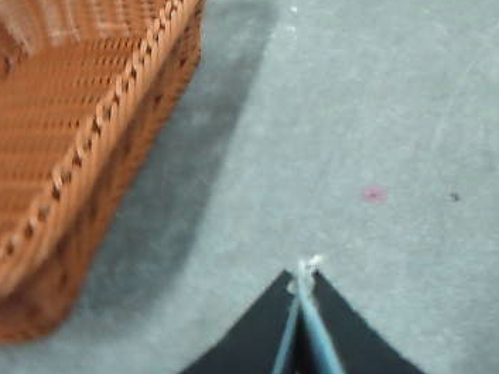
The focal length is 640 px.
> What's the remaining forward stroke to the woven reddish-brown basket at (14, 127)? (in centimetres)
25.8 centimetres.
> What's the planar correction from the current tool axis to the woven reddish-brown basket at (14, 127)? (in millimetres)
Left: 179 millimetres / down: 51 millimetres.
